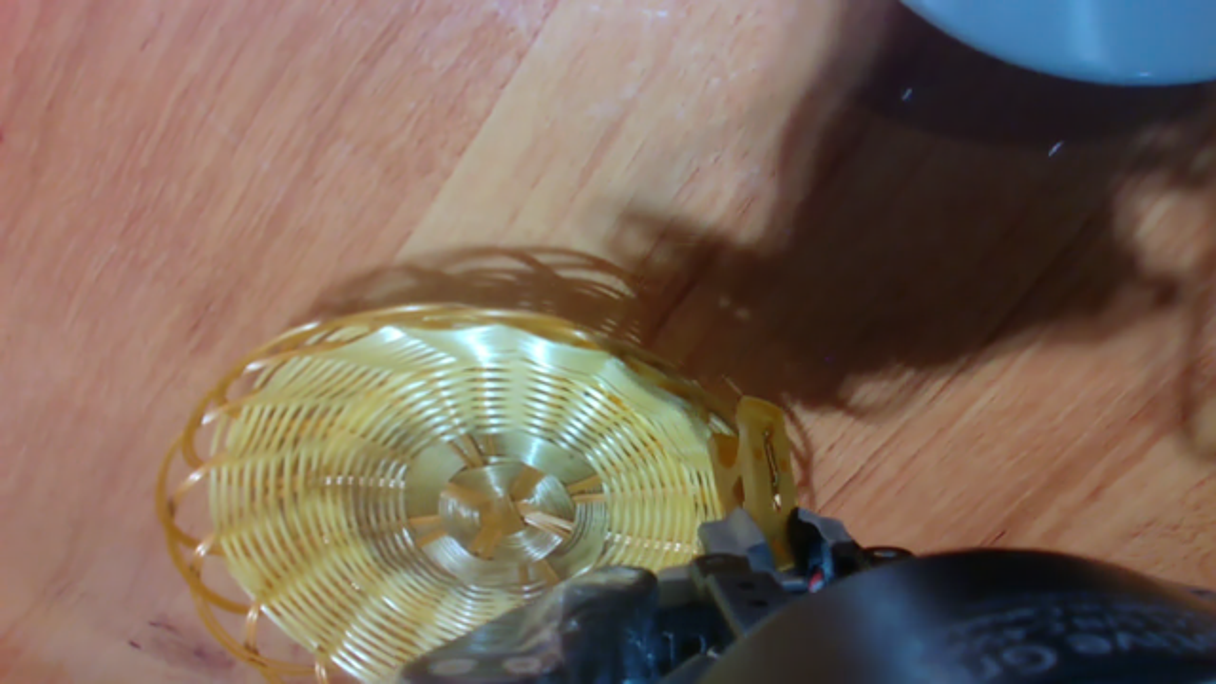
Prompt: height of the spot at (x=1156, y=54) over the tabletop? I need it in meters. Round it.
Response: 0.03 m

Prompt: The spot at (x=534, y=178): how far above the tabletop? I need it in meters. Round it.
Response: 0.00 m

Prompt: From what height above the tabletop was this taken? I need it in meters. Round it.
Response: 0.26 m

